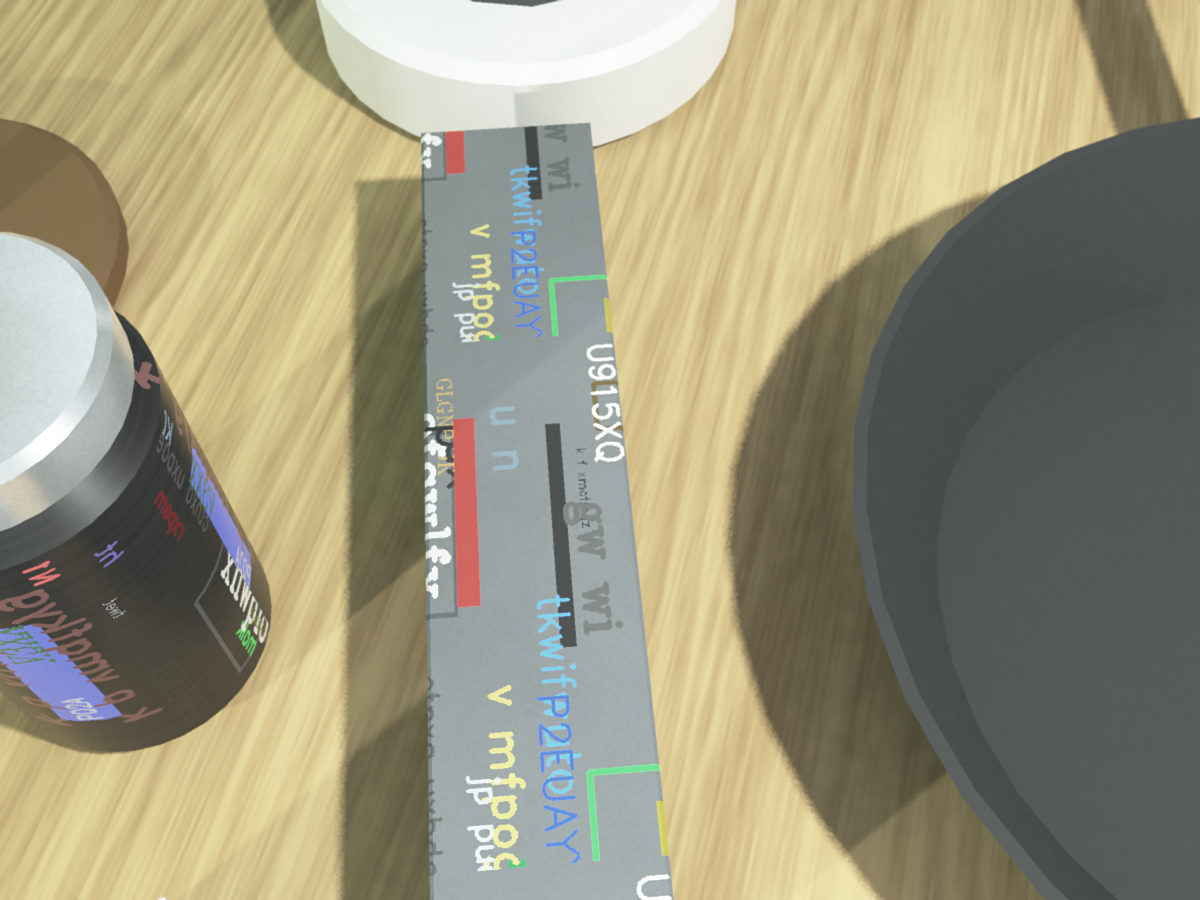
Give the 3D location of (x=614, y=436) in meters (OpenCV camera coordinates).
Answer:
(0.003, -0.003, 0.284)

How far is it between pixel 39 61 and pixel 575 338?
224 millimetres

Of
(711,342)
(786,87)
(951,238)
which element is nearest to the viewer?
(951,238)

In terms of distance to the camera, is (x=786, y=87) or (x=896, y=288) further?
(x=786, y=87)

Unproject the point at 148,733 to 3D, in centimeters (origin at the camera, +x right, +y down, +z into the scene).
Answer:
(-9.7, 6.1, 27.6)

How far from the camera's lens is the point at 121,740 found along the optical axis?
0.907 feet

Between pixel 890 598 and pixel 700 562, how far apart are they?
0.061 metres

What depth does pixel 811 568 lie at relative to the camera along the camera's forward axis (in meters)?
0.311

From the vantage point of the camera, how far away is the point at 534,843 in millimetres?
238

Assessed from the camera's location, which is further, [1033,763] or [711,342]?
[711,342]

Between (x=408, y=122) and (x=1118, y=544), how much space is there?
0.229m

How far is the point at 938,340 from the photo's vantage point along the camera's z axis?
30.9 cm

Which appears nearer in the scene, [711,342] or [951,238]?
[951,238]

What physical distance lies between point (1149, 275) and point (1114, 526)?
0.076 m

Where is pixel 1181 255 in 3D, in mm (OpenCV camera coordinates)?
(155, -52, 343)

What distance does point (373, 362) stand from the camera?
0.344 meters

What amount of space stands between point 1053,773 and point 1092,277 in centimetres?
13.3

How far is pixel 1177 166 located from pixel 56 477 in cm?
27.8

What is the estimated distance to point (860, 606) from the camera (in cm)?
30.6

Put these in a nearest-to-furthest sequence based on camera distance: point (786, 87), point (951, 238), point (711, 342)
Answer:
1. point (951, 238)
2. point (711, 342)
3. point (786, 87)

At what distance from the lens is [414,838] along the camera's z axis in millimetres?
278

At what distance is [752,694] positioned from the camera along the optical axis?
0.295 m

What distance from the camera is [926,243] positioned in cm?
36.5
